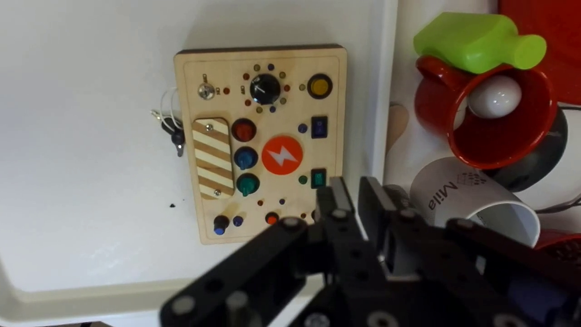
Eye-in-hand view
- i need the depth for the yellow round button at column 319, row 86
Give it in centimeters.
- The yellow round button at column 319, row 86 sits about 29.7 cm away.
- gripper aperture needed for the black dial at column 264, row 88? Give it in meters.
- Maybe 0.027 m.
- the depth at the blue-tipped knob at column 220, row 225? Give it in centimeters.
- The blue-tipped knob at column 220, row 225 sits about 33.1 cm away.
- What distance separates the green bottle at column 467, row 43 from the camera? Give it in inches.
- The green bottle at column 467, row 43 sits about 9.7 in away.
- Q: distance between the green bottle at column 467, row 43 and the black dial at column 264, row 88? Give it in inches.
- roughly 6.3 in
